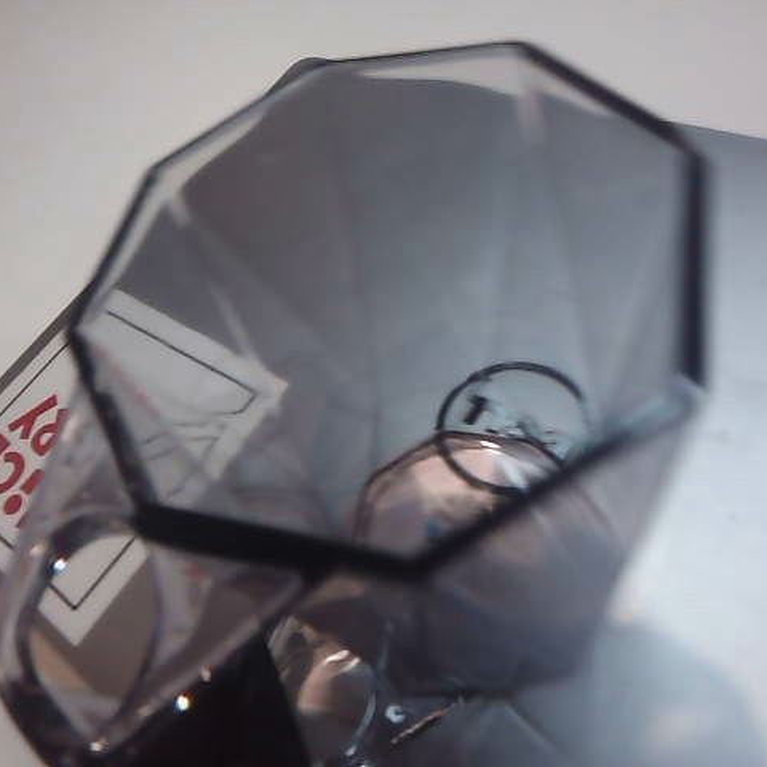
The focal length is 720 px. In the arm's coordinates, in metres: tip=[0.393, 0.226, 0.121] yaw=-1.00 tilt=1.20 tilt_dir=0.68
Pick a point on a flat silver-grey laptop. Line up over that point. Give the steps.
Flat silver-grey laptop: at (764, 288)
Going straight down, the gripper lands at: (360, 760)
Gap right in the image: about 0.107 m
Gap up in the image: about 0.104 m
Image right, in the arm's axes = (cos(yaw), sin(yaw)) = (cos(-1.00), sin(-1.00)) = (0.540, -0.841)
Image up, in the arm's axes = (-sin(yaw), cos(yaw)) = (0.841, 0.540)
Move = gap right * image right + gap up * image up = 0.107 * (0.540, -0.841) + 0.104 * (0.841, 0.540) = (0.145, -0.034) m
New position = tip + move = (0.393, 0.226) + (0.145, -0.034) = (0.538, 0.192) m
Length of the move = sqrt(0.145^2 + (-0.034)^2) = 0.149 m
Already lined up (within 0.02 m)? 0.149 >= 0.02, so no
